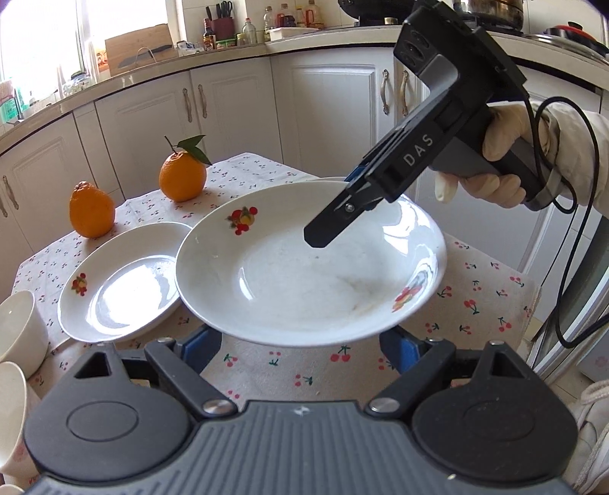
* **deeper of the spot at 173,191 and the spot at 83,360:** spot at 173,191
* **range to the spot at 117,251 (mm):** 302
* **the spot at 117,251 to the spot at 362,118 dist (mm):** 841
* **the spot at 450,133 range from camera (mm):** 126
* **more distant: the spot at 252,114 or the spot at 413,291:** spot at 252,114
* **depth reading for the spot at 362,118 (mm):** 861
* **the spot at 252,114 ↔ the spot at 173,191 distance (mm):** 880
